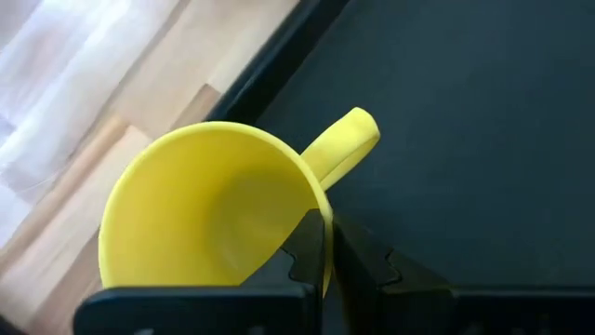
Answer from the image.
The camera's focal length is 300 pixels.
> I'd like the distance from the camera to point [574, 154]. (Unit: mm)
204 millimeters.
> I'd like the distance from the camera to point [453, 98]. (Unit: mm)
211 millimeters.
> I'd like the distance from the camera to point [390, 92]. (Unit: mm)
213 millimeters.
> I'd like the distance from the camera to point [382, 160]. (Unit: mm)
206 millimeters.
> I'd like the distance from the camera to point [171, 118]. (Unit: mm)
221 millimeters.
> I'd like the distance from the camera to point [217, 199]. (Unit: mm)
148 millimeters.
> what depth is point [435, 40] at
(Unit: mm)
218 millimeters.
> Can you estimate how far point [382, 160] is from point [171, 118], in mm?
155 millimeters.
